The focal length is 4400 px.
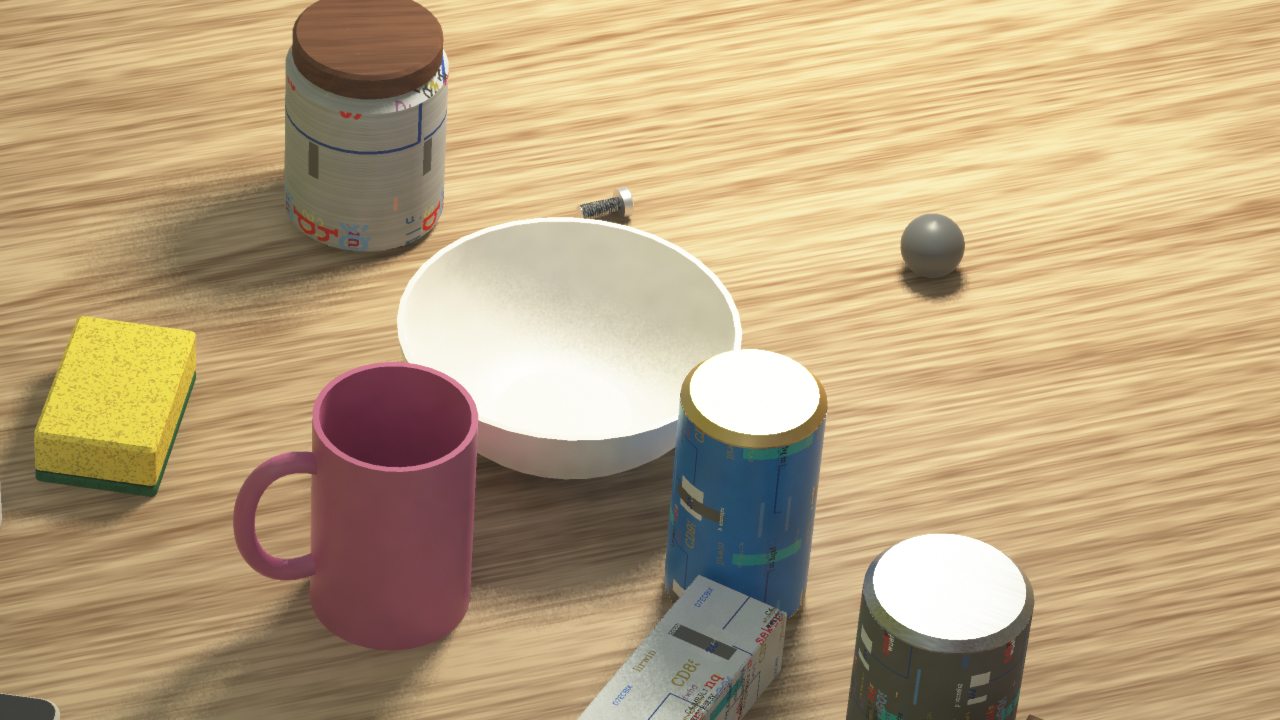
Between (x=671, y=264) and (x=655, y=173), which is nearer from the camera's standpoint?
(x=671, y=264)

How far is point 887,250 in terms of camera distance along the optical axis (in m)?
2.239

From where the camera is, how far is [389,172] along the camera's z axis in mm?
2175

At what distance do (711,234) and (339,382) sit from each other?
32.8 centimetres

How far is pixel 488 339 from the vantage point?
7.038ft

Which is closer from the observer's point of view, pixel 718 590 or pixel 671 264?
pixel 718 590

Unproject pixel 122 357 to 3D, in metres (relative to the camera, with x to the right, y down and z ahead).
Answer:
(-0.246, -0.001, 2.094)

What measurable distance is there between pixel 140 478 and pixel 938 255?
424 millimetres

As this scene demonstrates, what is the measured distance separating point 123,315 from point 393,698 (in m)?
0.295

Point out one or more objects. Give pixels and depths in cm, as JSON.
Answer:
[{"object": "bolt", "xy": [609, 205], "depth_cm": 223.8}, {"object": "sponge", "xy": [115, 406], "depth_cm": 206.8}]

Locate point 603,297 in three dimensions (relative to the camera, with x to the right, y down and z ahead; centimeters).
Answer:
(-1.8, -3.1, 215.7)

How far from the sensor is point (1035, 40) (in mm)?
2385

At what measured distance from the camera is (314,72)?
2.147 meters

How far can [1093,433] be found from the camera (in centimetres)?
214.1

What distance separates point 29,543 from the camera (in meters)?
2.037

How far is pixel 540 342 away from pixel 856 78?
291 millimetres

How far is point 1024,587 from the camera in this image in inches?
74.56

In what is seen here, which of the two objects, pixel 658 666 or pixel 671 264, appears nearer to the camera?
pixel 658 666
